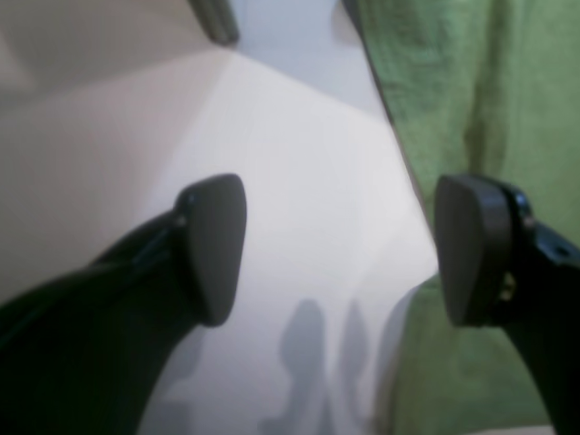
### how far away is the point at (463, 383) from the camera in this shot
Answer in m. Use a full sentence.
In this image, the depth of the point at (463, 383) is roughly 0.220 m.

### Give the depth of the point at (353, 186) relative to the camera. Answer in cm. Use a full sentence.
The point at (353, 186) lies at roughly 26.4 cm from the camera.

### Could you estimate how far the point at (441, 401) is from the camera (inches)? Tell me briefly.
The point at (441, 401) is at a depth of 8.6 in.

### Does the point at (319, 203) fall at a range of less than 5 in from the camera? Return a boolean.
false

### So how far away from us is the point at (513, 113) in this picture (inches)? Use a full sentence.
The distance from the camera to the point at (513, 113) is 10.0 in.

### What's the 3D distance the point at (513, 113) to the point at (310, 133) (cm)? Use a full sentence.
A straight line from the point at (513, 113) to the point at (310, 133) would be 16.0 cm long.

